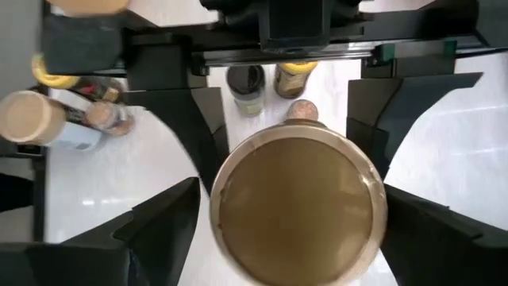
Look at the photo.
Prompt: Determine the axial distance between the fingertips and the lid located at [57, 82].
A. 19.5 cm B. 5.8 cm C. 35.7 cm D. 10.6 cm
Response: A. 19.5 cm

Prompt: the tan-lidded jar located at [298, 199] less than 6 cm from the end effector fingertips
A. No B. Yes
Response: B. Yes

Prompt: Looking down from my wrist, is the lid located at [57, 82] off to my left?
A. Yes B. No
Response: A. Yes

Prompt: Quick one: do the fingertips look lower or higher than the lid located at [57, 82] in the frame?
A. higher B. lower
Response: B. lower

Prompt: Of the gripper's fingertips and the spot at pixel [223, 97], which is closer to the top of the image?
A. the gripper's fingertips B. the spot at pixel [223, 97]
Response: B. the spot at pixel [223, 97]

